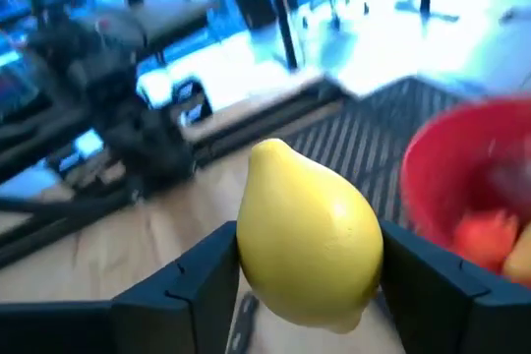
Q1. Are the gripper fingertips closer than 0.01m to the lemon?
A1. no

